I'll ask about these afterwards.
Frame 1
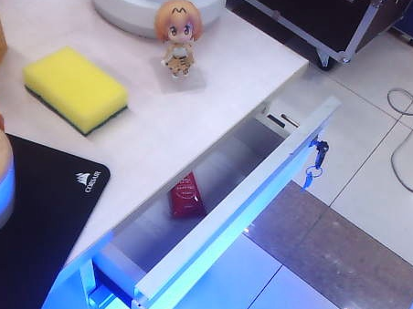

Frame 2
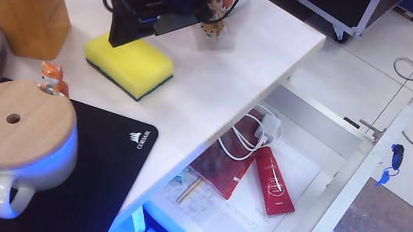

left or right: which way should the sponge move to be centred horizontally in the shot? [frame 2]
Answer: right
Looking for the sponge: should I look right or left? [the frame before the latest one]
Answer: left
